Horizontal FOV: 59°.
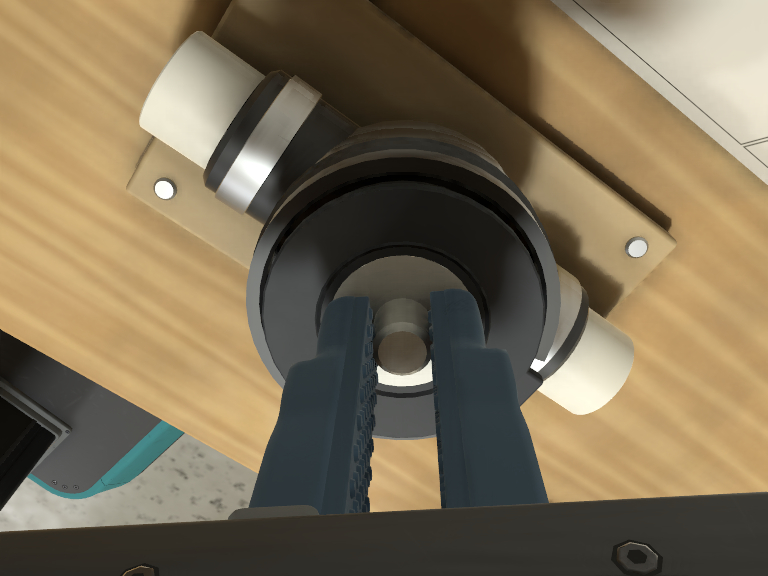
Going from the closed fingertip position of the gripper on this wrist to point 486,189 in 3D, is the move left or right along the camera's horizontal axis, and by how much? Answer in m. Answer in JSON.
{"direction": "right", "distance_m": 0.019}

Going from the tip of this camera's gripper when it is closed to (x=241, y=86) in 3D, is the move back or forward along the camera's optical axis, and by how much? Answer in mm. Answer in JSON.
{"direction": "forward", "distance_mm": 27}

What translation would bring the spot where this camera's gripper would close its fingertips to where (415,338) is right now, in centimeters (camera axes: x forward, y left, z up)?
(-1.2, -0.3, -0.1)

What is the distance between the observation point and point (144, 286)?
10.46 inches

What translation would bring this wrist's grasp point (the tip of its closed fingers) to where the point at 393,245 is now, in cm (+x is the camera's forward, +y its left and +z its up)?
(-0.7, 0.2, 2.0)

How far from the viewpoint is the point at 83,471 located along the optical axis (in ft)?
3.338

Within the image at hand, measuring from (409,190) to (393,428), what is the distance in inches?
2.55

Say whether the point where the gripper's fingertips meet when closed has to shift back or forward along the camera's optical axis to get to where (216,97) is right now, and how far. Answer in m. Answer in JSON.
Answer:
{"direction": "forward", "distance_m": 0.024}

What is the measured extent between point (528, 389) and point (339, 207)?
0.067 meters

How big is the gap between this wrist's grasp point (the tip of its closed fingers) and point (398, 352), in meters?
0.012

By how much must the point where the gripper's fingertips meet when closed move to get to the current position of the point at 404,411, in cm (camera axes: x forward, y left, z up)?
(1.3, -0.1, -2.2)

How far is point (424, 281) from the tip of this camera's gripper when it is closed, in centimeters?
1.3

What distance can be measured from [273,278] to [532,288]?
61 millimetres

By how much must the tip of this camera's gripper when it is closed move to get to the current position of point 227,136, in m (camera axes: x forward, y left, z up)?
(0.024, 0.048, 0.052)

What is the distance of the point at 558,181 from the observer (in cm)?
23.2

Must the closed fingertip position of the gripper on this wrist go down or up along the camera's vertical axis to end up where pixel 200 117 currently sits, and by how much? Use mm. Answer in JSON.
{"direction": "up", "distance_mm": 57}

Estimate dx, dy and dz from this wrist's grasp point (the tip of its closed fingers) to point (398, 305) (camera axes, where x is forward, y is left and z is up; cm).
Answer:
(-0.4, 0.1, 0.6)

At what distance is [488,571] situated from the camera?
0.067 metres

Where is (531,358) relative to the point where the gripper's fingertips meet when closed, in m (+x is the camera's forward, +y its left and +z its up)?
(0.005, -0.032, -0.007)

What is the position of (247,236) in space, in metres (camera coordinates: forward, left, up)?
(0.243, 0.049, 0.018)
